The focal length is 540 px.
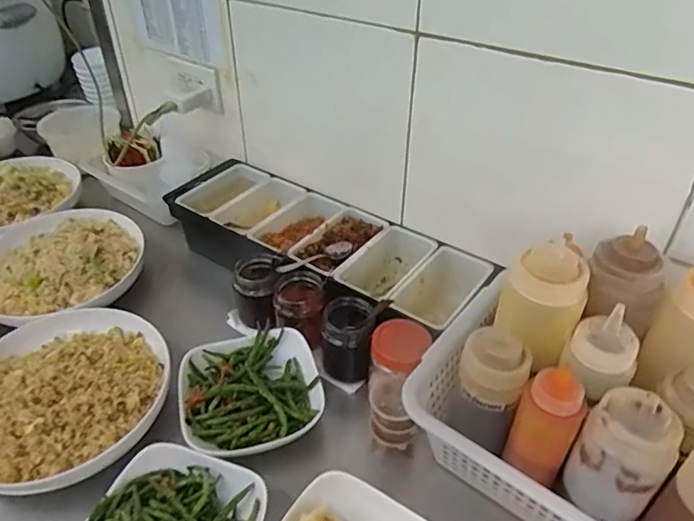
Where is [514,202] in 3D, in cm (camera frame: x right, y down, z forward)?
(21.8, -7.5, 70.2)

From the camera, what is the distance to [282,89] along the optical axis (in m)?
0.863

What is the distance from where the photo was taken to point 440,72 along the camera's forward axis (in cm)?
61.5

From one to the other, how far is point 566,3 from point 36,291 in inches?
29.75

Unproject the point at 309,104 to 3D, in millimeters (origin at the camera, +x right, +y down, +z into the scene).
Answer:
(-63, -265, 902)

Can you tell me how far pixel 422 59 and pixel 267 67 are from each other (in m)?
0.316

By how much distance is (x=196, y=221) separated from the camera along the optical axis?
2.782 feet

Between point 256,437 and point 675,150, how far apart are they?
1.857 ft

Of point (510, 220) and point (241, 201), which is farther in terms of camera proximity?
point (241, 201)

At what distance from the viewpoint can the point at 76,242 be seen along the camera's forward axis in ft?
2.422

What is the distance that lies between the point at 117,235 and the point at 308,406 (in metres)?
0.418

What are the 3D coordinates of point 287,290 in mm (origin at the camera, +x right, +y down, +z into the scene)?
(-73, 36, 654)

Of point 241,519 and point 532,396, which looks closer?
point 532,396

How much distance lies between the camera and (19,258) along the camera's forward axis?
71.0cm

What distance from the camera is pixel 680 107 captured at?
0.608 metres

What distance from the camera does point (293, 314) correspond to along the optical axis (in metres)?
0.648

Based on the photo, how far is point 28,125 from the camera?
3.417ft

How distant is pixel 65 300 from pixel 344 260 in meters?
0.373

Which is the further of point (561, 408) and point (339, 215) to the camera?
point (339, 215)

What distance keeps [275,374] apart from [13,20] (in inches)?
39.80

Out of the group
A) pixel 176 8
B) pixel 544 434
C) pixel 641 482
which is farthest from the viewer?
pixel 176 8

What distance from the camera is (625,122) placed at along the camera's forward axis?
0.634 m

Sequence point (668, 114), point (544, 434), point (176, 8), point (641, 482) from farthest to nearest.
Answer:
1. point (176, 8)
2. point (668, 114)
3. point (544, 434)
4. point (641, 482)
